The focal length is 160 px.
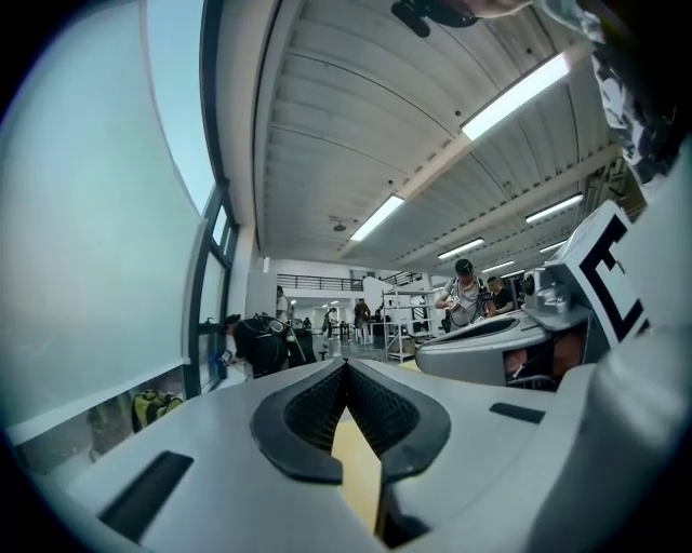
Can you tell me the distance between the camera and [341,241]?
3.632 m

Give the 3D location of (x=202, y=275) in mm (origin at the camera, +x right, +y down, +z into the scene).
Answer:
(-1225, -31, 1153)

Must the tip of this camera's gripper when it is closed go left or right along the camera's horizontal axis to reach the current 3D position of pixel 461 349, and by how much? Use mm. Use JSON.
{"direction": "right", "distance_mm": 74}

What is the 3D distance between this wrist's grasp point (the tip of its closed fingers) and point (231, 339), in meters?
2.433

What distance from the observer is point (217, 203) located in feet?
4.266

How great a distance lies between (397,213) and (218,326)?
3161mm

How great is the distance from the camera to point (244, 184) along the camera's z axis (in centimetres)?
151.6

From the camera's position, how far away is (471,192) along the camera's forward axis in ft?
6.698

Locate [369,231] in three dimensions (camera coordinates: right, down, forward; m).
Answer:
(0.389, -0.769, 2.548)

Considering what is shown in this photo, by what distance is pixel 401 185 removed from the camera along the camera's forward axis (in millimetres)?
2029

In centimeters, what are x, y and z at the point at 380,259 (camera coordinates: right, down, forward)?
(101.0, -56.9, 462.6)

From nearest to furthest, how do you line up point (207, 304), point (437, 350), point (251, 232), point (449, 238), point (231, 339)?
point (437, 350) < point (207, 304) < point (231, 339) < point (251, 232) < point (449, 238)

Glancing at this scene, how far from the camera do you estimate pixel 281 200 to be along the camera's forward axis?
2.236m

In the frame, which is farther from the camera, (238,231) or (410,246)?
(410,246)

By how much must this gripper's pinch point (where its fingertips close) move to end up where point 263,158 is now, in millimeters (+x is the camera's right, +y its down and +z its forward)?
(-841, -1297, 1236)

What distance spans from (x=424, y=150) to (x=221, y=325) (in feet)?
10.485

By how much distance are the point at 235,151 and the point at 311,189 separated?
1.119m

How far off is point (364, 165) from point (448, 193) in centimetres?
142.6

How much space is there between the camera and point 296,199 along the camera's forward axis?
7.374 ft

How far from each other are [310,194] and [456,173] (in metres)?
2.069

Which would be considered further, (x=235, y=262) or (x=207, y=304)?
(x=235, y=262)

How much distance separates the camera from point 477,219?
2703mm

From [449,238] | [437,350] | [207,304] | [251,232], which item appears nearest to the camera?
[437,350]

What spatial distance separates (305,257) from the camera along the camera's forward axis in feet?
12.487

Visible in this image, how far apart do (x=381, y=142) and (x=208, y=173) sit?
1.759m

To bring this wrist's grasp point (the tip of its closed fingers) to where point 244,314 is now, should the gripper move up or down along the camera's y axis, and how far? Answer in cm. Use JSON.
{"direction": "down", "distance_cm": 42.5}

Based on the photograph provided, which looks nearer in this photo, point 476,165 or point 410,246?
point 476,165
